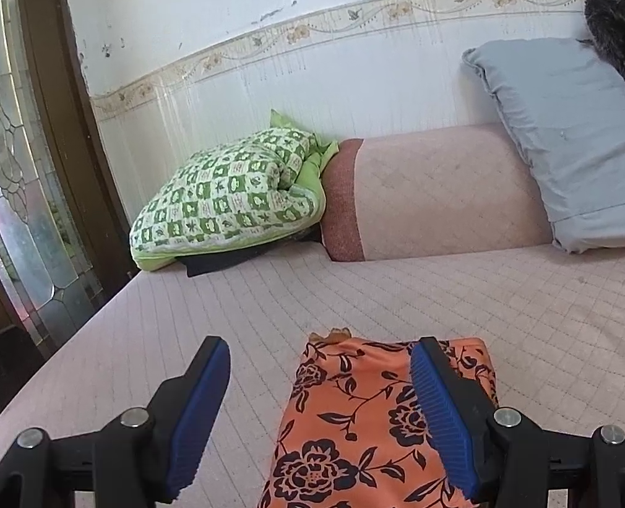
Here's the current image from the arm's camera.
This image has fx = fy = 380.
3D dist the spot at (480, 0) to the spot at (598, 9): 33.3 centimeters
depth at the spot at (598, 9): 59.1 centimeters
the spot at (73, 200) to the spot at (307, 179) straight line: 87.7 centimeters
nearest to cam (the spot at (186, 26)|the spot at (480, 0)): The spot at (480, 0)
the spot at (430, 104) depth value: 97.1 centimeters
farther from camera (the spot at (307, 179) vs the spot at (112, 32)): The spot at (112, 32)
